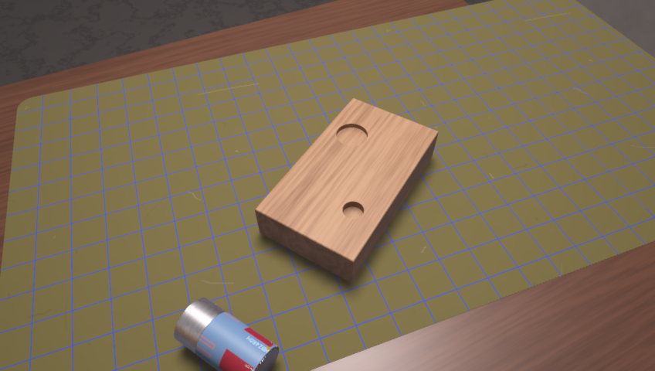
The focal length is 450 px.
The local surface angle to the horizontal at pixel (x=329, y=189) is 0°.
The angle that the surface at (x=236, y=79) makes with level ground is 0°.
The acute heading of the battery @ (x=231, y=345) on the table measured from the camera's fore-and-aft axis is 57°.
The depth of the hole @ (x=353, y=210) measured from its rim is 0.006 meters.
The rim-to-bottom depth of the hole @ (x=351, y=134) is 0.004 meters.
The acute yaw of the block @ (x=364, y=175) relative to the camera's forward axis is 32°.
